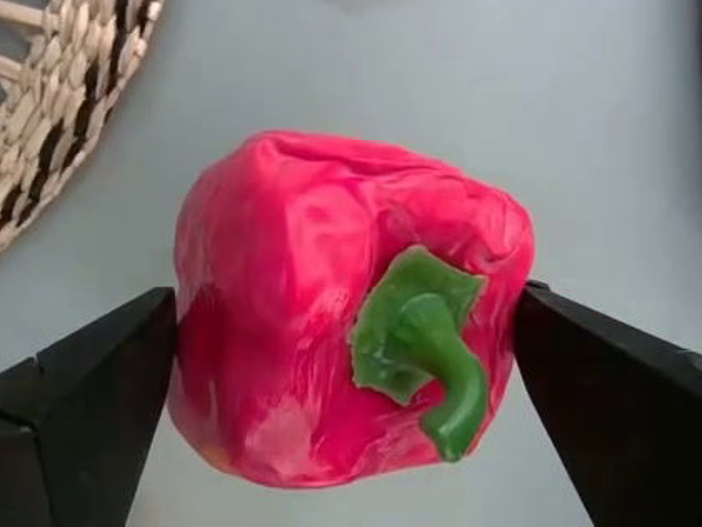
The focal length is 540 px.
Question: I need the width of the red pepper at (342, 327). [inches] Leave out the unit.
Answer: 2.5

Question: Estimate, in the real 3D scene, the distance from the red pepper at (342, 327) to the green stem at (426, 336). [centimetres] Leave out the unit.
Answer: 1.4

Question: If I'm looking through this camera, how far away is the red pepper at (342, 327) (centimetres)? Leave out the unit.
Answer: 8.5

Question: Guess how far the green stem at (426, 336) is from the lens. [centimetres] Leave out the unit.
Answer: 8.7

